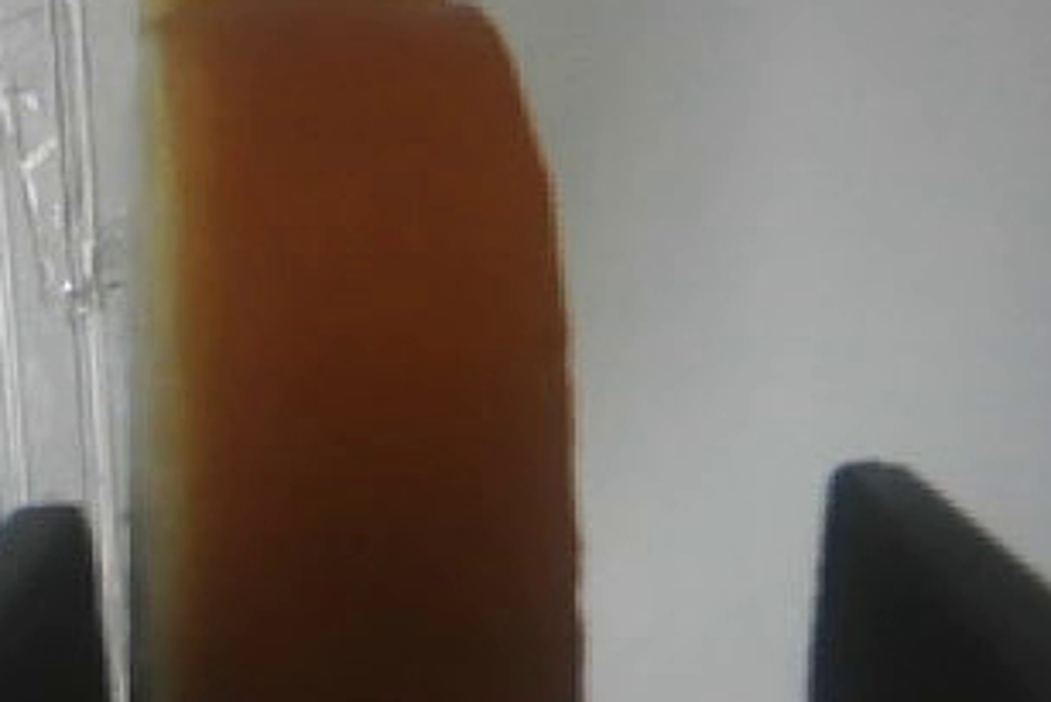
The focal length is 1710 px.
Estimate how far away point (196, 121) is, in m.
0.098
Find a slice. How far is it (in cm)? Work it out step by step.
Pixel: (354, 635)
Edge pixels: (135, 522), (573, 522)
Size in the image = 573 - 135 = 438 px
Actual size: about 2.5 cm
Distance = focal length * actual size / size in the image = 1710 * 2.5 / 438 = 9.8 cm
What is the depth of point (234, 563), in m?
0.091
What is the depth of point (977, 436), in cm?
23.4
